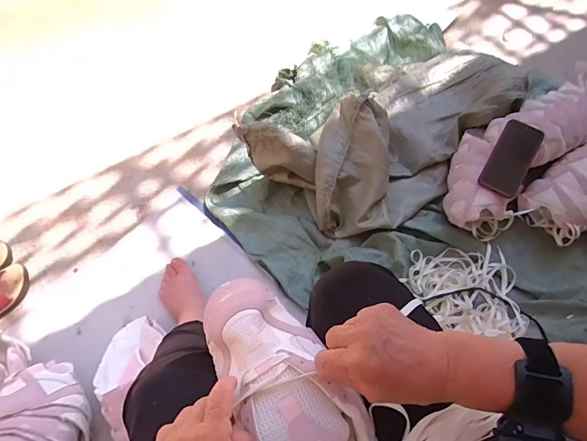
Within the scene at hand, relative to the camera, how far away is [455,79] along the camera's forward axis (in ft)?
3.01

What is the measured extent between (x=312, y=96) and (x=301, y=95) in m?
0.03

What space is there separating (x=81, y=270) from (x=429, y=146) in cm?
85.2

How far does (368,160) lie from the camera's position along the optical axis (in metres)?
0.78

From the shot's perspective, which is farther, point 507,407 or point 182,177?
point 182,177

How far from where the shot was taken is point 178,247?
865 millimetres

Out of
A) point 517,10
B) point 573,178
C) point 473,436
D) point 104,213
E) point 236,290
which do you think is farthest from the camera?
point 517,10

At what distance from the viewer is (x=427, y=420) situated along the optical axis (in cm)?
32.6

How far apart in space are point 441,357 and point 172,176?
82.5 centimetres

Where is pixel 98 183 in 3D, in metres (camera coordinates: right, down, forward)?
(-0.479, -0.092, 0.947)

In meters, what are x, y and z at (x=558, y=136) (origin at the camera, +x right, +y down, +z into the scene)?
(0.599, -0.190, 0.774)

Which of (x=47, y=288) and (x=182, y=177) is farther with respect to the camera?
(x=182, y=177)

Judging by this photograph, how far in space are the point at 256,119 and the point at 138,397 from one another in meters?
0.79

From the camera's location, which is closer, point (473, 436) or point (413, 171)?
point (473, 436)

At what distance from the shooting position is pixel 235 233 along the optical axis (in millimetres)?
863

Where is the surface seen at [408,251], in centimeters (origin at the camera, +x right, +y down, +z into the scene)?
(25.9, 7.0, 79.8)

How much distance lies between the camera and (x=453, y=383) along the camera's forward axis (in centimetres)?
26.8

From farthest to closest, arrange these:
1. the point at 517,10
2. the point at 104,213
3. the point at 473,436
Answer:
the point at 517,10, the point at 104,213, the point at 473,436

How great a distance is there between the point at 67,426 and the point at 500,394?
2.167 ft

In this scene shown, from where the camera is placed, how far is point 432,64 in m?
0.95

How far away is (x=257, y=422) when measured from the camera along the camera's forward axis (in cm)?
33.0

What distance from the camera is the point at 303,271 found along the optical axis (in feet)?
2.68

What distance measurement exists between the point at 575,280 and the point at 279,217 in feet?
2.29
